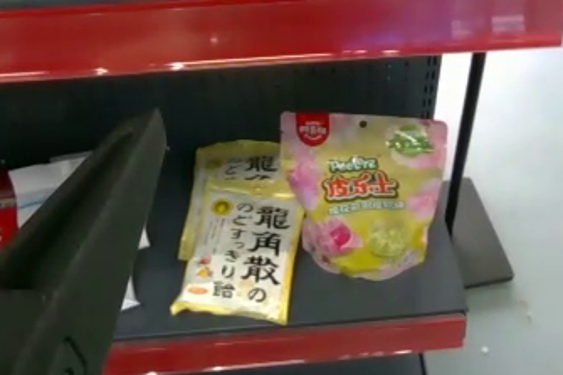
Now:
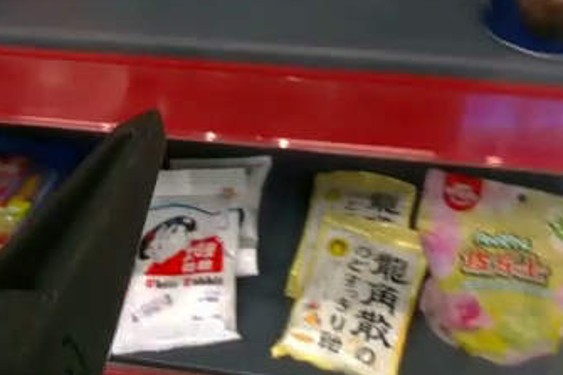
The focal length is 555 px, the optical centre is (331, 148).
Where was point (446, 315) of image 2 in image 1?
[322, 244]
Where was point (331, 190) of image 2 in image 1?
[212, 160]
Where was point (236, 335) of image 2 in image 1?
[134, 302]
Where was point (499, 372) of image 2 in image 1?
[377, 287]
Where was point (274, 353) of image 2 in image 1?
[173, 311]
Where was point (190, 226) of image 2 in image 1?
hidden
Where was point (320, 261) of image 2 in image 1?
[206, 222]
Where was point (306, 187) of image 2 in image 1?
[189, 161]
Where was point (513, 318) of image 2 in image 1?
[379, 234]
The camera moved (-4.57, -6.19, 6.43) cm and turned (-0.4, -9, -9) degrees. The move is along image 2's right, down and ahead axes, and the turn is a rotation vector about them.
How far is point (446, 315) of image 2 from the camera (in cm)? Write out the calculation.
Same point in image 1: (322, 244)
Lens distortion: small
Without the rotation = (322, 244) rotated by (0.4, 9, 9) degrees = (394, 245)
Parallax in y = 245 - 315 = -70 px
Pixels from centre = 245 - 148 = 97 px
Depth = (focal length * move down - pixels from centre * move ahead) / parallax = (555 * (-6.19) - 97 * 6.43) / (-70) = (-3435.45 - 623.71) / (-70) = -4059.16 / (-70) = 58.0 cm
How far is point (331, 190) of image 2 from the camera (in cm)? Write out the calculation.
Same point in image 1: (212, 160)
Lens distortion: small
Without the rotation = (212, 160) rotated by (0.4, 9, 9) degrees = (300, 144)
Parallax in y = 144 - 190 = -46 px
Pixels from centre = 144 - 148 = -4 px
Depth = (focal length * move down - pixels from centre * move ahead) / parallax = (555 * (-6.19) - (-4) * 6.43) / (-46) = (-3435.45 - (-25.72)) / (-46) = -3409.73 / (-46) = 74.1 cm
